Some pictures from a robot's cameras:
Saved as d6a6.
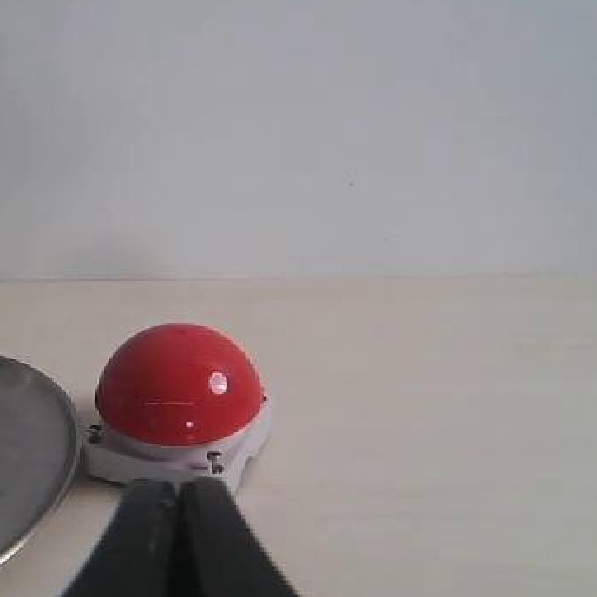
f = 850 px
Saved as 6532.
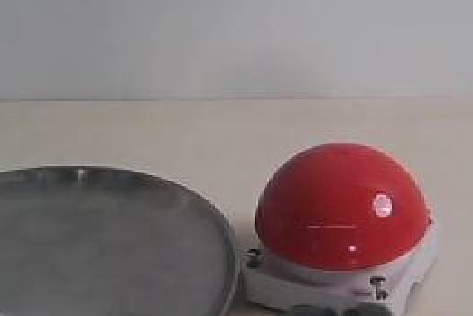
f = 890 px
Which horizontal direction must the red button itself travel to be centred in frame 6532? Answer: left
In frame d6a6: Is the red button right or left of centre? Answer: left
